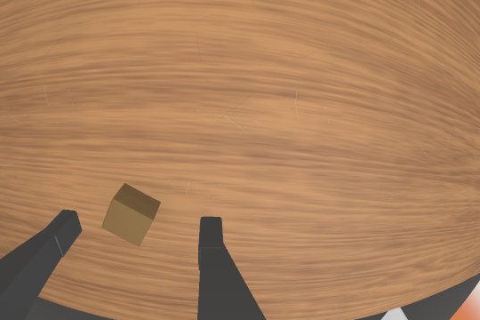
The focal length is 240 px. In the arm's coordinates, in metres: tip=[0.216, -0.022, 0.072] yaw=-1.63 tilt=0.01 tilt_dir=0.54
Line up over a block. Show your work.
Block: at (131, 214)
Spot straight below the gripper: (154, 187)
Gap right in the picture ~ -0.010 m
Gap up in the picture ~ -0.008 m
Picture right, in the arm's axes = (cos(yaw), sin(yaw)) = (cos(-1.63), sin(-1.63)) = (-0.059, -0.998)
Picture up, in the arm's axes = (-sin(yaw), cos(yaw)) = (0.998, -0.059)
Move = gap right * picture right + gap up * picture up = -0.010 * (-0.059, -0.998) + (-0.008) * (0.998, -0.059) = (-0.007, 0.010) m
Target = tip + move = (0.216, -0.022) + (-0.007, 0.010) = (0.209, -0.012) m
Length of the move = sqrt((-0.007)**2 + 0.010**2) = 0.012 m
Lined up to begin with (within 0.02 m)? 0.012 < 0.02, so yes
